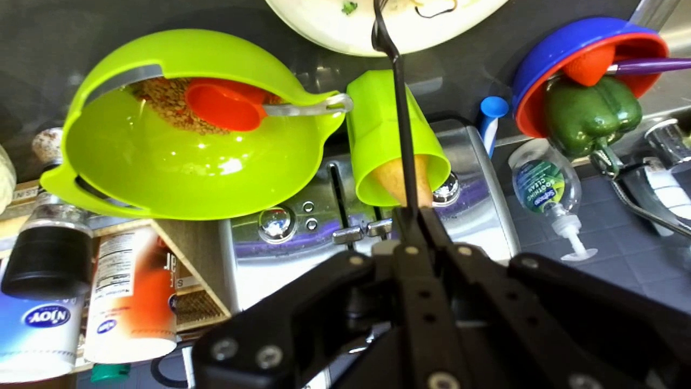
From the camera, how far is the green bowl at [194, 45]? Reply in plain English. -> The green bowl at [194, 45] sits about 248 mm away.
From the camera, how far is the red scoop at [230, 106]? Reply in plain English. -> The red scoop at [230, 106] sits about 343 mm away.
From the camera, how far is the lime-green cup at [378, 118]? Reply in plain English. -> The lime-green cup at [378, 118] sits about 342 mm away.
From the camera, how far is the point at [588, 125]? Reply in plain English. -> The point at [588, 125] sits about 377 mm away.
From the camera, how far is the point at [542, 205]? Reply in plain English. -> The point at [542, 205] sits about 520 mm away.
